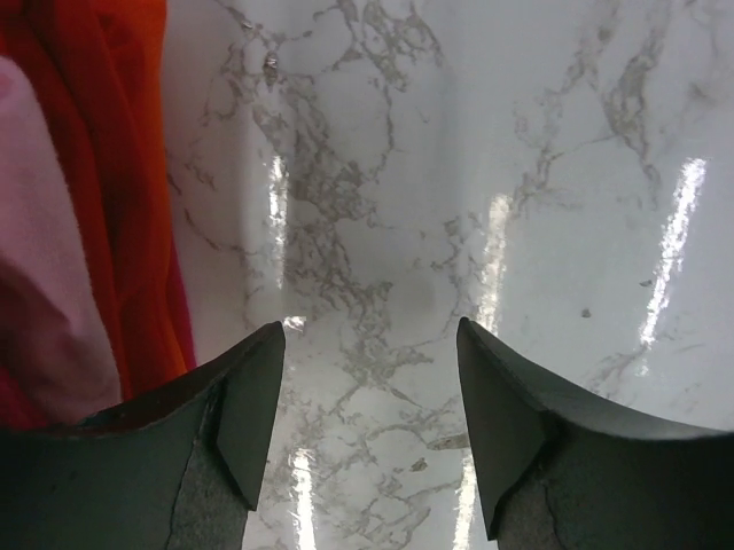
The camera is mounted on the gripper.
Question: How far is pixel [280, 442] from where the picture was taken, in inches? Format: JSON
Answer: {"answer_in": 7.4}

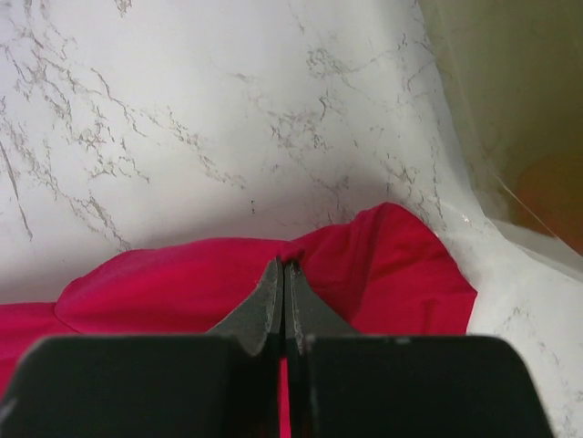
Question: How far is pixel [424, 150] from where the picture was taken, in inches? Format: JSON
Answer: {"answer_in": 8.4}

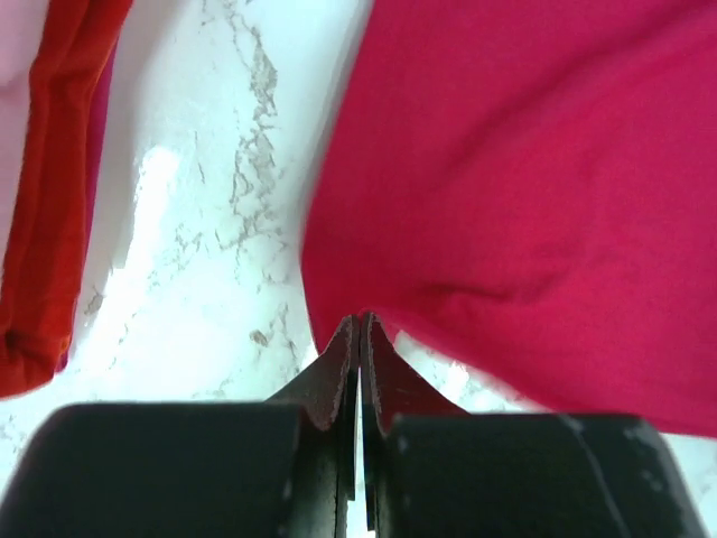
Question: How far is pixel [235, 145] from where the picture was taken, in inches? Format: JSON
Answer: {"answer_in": 7.4}

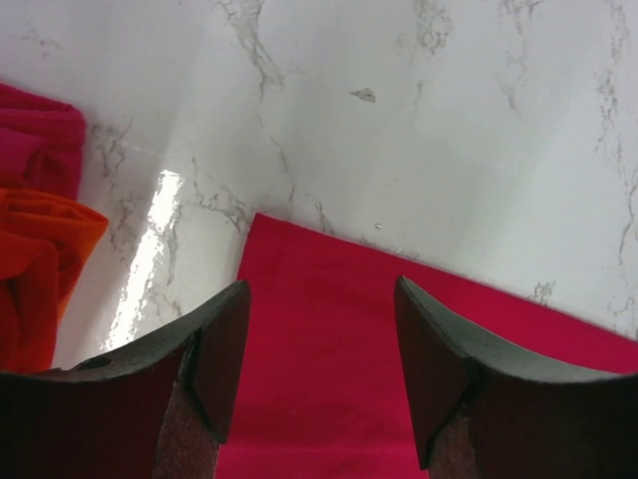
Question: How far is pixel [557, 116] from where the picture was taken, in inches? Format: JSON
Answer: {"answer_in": 7.8}

